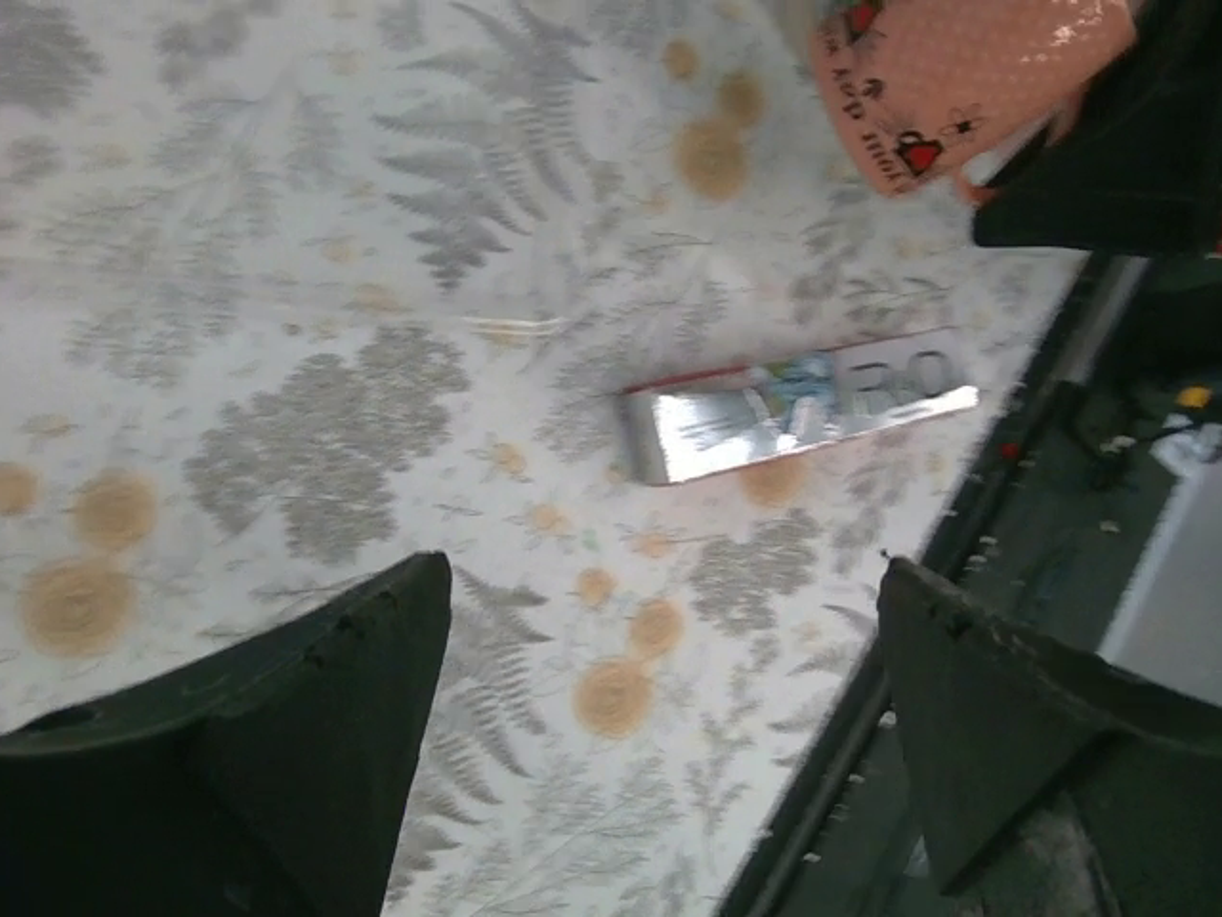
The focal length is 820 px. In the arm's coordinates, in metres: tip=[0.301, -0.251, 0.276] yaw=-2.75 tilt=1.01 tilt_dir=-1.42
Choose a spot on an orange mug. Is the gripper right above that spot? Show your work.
Orange mug: at (938, 71)
Where the gripper would land: (465, 550)
Gap right in the picture ≈ 0.113 m
Gap up in the picture ≈ 0.151 m
Picture right, in the arm's axes = (cos(yaw), sin(yaw)) = (cos(-2.75), sin(-2.75)) = (-0.924, -0.382)
Picture up, in the arm's axes = (-sin(yaw), cos(yaw)) = (0.382, -0.924)
Move = gap right × picture right + gap up × picture up = 0.113 × (-0.924, -0.382) + 0.151 × (0.382, -0.924) = (-0.047, -0.183) m
New position = tip + move = (0.301, -0.251) + (-0.047, -0.183) = (0.254, -0.434) m
Length of the move = √((-0.047)² + (-0.183)²) = 0.189 m
Lined up (within 0.02 m)? 0.189 ≥ 0.02, so no
